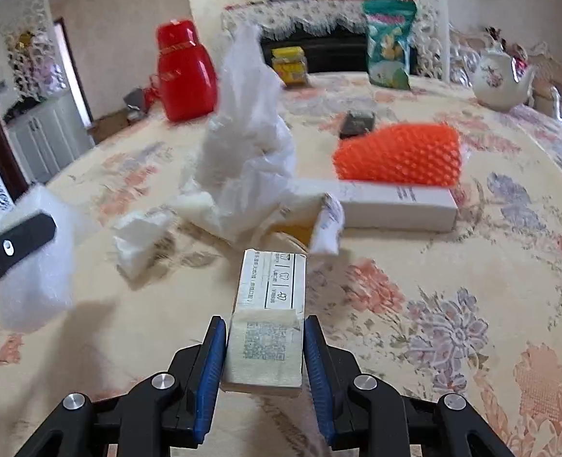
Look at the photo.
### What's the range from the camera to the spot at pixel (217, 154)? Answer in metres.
It's roughly 0.189 metres from the lens.

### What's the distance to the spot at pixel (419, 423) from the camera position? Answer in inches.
2.4 inches, roughly.

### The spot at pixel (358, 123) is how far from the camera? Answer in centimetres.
Roughly 34.1 centimetres.

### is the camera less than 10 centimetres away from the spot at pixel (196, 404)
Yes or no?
Yes.

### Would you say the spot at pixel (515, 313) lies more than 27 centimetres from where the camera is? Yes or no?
No.

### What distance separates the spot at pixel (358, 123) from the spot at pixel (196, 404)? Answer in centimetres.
Looks like 34.5 centimetres.

